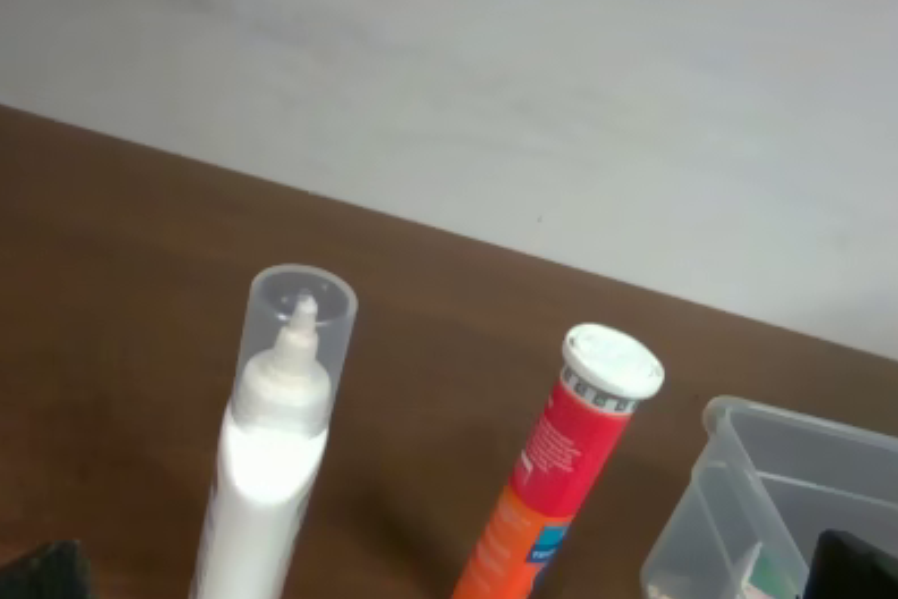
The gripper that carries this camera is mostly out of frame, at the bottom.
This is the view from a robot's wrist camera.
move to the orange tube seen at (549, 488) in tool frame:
0.034m to the right, 0.097m down, 0.136m forward
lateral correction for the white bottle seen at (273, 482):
Left
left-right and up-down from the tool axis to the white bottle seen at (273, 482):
0.049m to the left, 0.058m down
